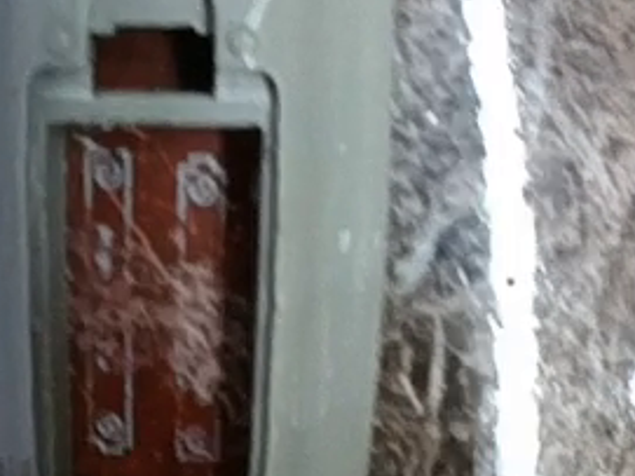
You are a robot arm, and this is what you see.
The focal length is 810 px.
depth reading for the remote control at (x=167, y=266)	89 mm
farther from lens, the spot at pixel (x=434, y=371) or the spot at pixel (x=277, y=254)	the spot at pixel (x=434, y=371)
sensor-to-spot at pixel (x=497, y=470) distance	110 mm
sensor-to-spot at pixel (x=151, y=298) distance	89 mm
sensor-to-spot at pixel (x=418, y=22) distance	97 mm
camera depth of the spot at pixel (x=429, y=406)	107 mm
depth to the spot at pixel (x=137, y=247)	88 mm
